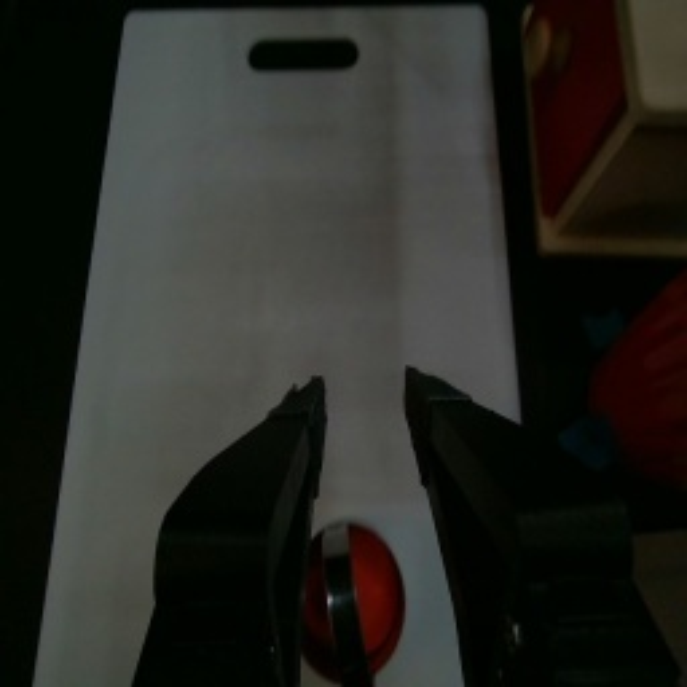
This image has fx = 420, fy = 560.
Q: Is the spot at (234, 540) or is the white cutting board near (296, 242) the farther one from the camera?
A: white cutting board near (296, 242)
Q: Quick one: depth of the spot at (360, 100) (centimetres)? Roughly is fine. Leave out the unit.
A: 31
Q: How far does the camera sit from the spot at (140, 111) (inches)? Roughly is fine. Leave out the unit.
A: 12
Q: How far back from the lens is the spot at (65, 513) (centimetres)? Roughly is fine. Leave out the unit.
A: 24
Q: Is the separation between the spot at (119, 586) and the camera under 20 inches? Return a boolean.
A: True
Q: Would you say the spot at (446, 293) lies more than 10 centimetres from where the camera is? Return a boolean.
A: True
